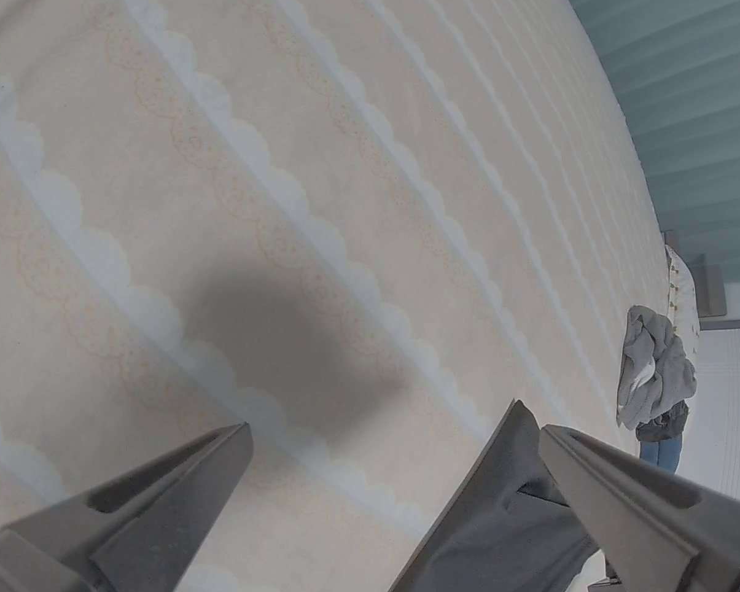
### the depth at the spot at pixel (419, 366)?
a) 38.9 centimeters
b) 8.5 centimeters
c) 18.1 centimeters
c) 18.1 centimeters

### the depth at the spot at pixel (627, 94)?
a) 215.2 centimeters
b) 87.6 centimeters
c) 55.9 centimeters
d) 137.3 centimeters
b) 87.6 centimeters

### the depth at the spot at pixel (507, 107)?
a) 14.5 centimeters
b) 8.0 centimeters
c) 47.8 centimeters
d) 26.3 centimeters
d) 26.3 centimeters

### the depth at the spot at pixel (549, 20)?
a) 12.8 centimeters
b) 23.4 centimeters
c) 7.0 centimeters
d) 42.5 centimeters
d) 42.5 centimeters

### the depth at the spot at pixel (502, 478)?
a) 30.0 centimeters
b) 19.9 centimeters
b) 19.9 centimeters

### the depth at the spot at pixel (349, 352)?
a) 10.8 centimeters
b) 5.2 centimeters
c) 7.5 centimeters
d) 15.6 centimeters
d) 15.6 centimeters

